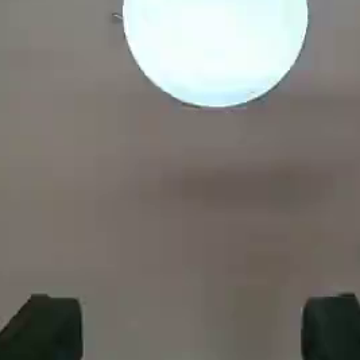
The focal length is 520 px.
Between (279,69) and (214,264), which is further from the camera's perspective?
(214,264)

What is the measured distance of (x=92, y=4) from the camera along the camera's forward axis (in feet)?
1.764

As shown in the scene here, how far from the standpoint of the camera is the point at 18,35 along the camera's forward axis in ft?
1.827

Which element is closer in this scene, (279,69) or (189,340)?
(279,69)

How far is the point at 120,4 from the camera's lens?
1.755ft

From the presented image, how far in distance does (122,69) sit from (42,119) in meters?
0.106

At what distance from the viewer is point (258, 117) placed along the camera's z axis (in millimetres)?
558

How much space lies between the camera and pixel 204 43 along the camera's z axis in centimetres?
53.3

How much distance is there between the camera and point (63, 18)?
54.5 centimetres

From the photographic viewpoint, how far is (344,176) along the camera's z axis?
22.44 inches

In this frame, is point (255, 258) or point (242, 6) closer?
point (242, 6)

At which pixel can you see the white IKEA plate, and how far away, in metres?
[214,11], 0.521 metres

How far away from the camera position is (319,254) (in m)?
0.605

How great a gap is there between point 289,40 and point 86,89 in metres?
0.222

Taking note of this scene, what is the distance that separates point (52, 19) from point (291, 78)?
0.259 metres

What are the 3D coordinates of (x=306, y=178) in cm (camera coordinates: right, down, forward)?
(14.2, -0.2, 57.6)

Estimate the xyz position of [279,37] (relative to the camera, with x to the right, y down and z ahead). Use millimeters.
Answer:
(102, -146, 516)

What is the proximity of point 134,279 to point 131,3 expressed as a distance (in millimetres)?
321
